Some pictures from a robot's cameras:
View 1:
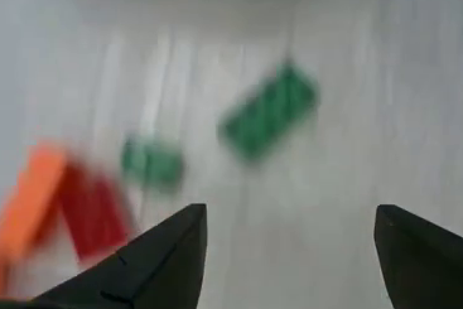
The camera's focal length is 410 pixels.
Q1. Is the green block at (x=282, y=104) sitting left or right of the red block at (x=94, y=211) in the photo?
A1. right

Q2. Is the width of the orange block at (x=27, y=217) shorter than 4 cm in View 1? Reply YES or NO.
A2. YES

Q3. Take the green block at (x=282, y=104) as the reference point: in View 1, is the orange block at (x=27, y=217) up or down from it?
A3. down

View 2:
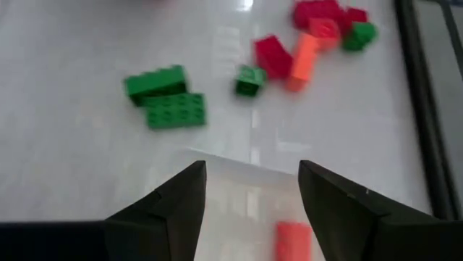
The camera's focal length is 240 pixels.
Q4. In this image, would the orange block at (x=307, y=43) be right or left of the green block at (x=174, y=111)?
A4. right

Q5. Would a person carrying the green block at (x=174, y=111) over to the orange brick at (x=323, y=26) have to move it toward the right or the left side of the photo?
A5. right

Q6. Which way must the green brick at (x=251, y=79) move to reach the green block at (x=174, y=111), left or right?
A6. left

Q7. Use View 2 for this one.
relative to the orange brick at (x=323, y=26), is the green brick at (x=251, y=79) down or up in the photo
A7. down

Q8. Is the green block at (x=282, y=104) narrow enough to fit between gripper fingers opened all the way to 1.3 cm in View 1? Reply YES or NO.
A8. NO

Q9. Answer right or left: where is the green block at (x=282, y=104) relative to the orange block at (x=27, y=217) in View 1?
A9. right

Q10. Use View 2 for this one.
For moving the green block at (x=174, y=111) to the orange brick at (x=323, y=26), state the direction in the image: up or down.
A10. up

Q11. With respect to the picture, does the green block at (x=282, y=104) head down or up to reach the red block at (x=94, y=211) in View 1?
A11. down

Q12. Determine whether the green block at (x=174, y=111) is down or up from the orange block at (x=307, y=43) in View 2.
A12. down

